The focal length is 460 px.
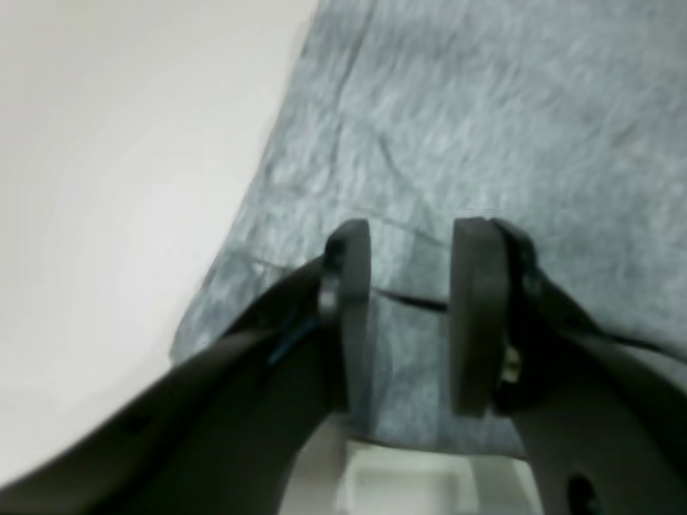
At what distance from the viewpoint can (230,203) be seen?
17.2 cm

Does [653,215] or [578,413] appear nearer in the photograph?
[578,413]

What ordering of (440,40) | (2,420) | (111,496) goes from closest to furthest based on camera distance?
(111,496) → (2,420) → (440,40)

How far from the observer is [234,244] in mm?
166

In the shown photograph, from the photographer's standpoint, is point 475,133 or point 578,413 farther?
point 475,133

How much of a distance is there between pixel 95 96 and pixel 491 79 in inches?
6.08

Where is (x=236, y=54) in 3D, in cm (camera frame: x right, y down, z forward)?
(-4.0, -7.9, 19.1)

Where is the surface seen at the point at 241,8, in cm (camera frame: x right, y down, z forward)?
(-3.9, -10.0, 19.8)

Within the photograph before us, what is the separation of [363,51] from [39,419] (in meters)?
0.170

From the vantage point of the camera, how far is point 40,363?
5.96 inches

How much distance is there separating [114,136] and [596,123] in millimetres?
200

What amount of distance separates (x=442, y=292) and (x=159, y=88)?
127mm

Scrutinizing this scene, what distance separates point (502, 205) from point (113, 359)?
0.488 ft

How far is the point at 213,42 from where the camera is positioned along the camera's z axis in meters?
0.191

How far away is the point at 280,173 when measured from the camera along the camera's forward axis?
0.176 meters

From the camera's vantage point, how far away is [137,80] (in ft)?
0.599

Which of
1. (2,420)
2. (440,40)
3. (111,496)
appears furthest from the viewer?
(440,40)

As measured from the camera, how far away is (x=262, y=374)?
0.077 m

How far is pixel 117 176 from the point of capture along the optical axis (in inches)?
6.72

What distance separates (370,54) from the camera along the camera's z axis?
0.638ft

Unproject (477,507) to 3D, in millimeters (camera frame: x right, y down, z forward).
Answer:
(46, 85, 147)

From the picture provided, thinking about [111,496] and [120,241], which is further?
[120,241]
